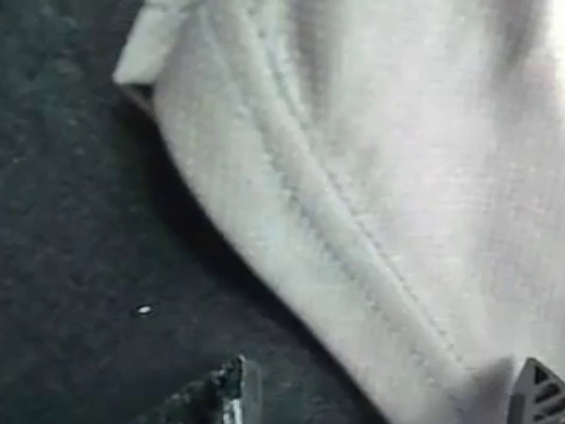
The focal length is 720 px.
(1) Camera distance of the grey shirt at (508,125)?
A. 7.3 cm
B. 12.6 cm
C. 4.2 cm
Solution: B.
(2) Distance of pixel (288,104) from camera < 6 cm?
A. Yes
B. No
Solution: B.
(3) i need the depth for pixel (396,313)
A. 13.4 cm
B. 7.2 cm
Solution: A.
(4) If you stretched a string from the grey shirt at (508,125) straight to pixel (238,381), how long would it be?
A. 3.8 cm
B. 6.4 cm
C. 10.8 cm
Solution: B.
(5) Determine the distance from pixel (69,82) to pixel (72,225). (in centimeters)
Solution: 2.7 cm
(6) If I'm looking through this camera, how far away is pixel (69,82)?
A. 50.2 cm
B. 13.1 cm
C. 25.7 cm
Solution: B.
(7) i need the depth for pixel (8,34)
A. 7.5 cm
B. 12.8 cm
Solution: B.
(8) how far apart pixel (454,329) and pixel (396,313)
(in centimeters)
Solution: 1.2 cm
